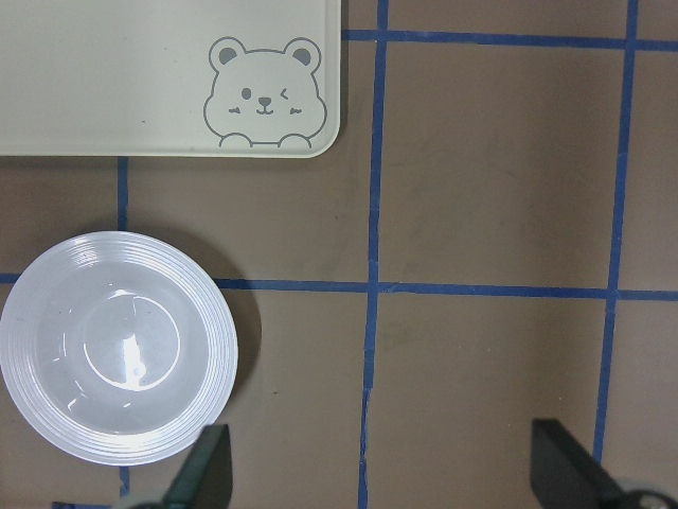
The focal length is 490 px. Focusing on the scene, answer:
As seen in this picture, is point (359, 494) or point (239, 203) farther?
point (359, 494)

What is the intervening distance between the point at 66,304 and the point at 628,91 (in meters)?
0.57

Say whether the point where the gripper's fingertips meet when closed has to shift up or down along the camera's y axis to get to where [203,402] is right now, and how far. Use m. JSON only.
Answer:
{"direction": "down", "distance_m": 0.085}

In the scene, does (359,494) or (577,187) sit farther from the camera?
(359,494)

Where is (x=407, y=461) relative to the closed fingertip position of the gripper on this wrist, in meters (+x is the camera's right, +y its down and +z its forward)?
(0.056, 0.156, 0.347)

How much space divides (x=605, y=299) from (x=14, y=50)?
0.62m

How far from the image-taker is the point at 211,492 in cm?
12.5

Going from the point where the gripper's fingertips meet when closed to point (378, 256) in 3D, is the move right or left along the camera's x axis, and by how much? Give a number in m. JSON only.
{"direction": "right", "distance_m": 0.025}

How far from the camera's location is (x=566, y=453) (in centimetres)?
12.5

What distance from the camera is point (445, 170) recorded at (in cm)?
47.7

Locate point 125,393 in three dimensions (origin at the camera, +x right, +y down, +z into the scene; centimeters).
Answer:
(-21.5, 13.9, 49.1)

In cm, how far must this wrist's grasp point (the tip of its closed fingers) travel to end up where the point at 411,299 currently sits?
33.5

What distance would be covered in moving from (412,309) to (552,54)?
0.28 meters

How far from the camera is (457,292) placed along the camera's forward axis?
489 millimetres

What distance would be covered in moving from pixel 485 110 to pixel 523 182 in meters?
0.08

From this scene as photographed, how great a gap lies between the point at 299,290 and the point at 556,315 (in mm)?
258

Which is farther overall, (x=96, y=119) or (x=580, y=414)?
(x=580, y=414)

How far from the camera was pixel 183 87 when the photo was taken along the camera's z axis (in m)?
0.47

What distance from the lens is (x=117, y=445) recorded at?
0.48 m

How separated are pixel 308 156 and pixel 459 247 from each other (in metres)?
0.17

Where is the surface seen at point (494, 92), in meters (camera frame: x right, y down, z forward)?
(0.146, -0.154, 0.469)

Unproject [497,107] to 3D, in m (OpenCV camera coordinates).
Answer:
(0.149, -0.140, 0.471)

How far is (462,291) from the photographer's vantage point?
0.49 metres

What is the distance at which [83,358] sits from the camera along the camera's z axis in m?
0.49

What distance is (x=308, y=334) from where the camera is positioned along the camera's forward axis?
0.49 m
